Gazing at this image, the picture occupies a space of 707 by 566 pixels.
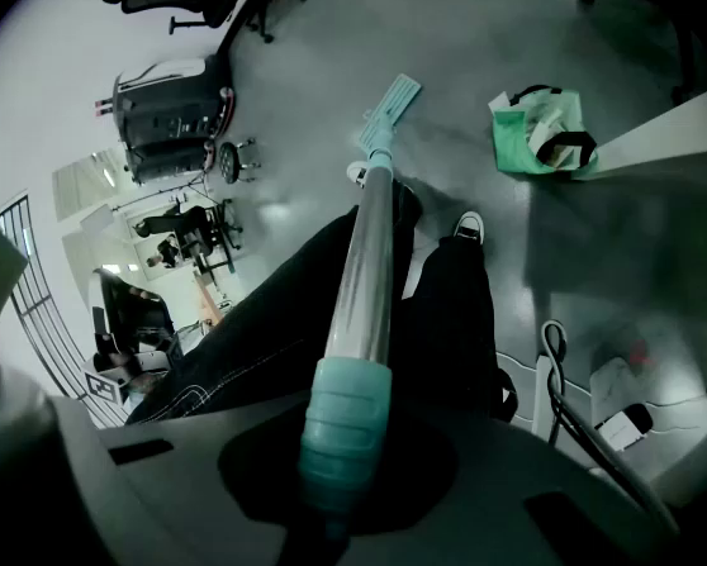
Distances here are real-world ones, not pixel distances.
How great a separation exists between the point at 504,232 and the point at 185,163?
3.143 m

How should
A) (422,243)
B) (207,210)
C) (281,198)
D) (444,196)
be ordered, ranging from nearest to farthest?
(444,196) → (422,243) → (281,198) → (207,210)

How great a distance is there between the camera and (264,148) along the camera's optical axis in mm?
1223

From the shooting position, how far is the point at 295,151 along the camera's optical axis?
3.431 ft

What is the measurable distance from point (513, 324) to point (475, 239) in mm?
403

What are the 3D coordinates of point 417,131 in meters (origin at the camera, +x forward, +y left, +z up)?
(0.618, -0.252, 0.591)

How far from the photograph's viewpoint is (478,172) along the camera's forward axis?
0.558 m

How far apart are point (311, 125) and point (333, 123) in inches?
7.07

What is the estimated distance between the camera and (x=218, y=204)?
2271 mm

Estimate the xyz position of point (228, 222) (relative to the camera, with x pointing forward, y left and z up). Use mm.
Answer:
(2314, 1730, 864)

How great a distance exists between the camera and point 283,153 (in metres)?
1.123

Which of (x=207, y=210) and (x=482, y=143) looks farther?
(x=207, y=210)

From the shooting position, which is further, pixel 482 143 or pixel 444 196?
pixel 444 196

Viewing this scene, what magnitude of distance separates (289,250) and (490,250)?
4.581 feet

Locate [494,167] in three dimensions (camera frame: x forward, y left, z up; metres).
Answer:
(0.516, -0.482, 0.394)

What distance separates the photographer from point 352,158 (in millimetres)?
843

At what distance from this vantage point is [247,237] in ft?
6.750

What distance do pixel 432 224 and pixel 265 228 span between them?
4.936ft

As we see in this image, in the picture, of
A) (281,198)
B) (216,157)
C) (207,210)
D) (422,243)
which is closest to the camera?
(422,243)

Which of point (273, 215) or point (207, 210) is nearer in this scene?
point (273, 215)

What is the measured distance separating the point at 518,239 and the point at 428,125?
20.83 inches

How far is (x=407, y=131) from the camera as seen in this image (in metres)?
0.641

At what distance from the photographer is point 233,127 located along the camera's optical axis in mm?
1372
